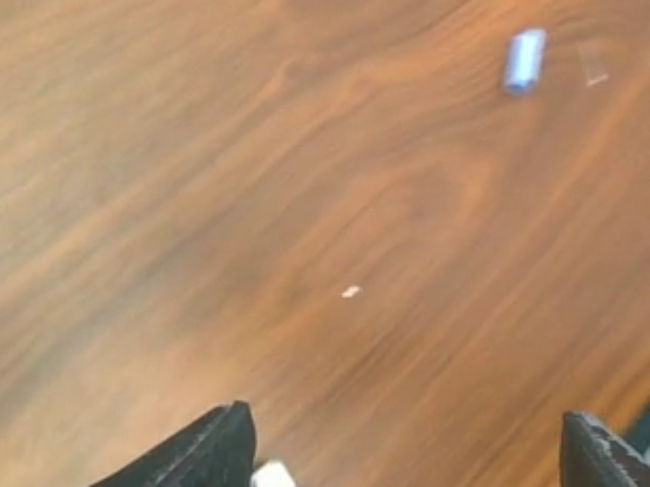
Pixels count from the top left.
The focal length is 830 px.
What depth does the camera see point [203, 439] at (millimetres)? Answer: 125
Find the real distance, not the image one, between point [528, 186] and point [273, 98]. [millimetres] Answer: 147
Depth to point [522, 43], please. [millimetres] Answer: 426
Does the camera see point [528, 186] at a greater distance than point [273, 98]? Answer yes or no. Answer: Yes.
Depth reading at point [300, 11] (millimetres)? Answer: 371
